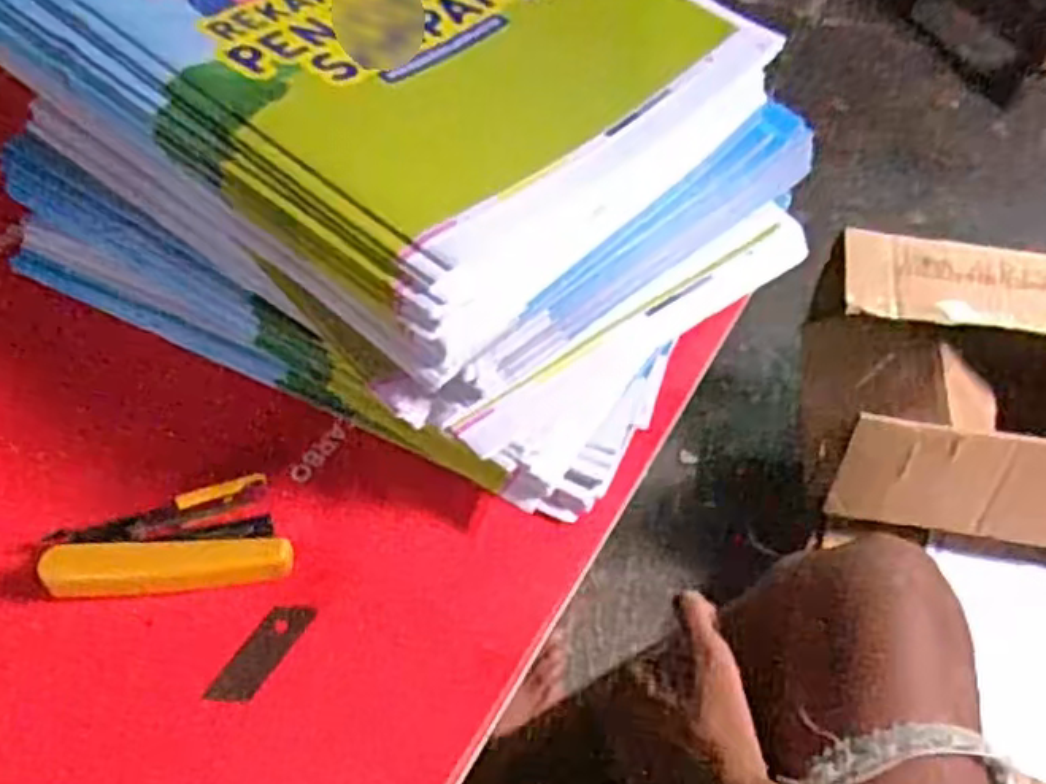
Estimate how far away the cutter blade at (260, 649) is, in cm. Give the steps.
Edge pixels: (301, 605), (221, 703)
True span ≈ 5.2 cm
Span in the image = √((301 - 221)² + (703 - 605)²) = 127 px
Focal length ≈ 970 px
Distance = focal length · true span / span in the image = 970 · 5.2 / 127 = 39.7 cm
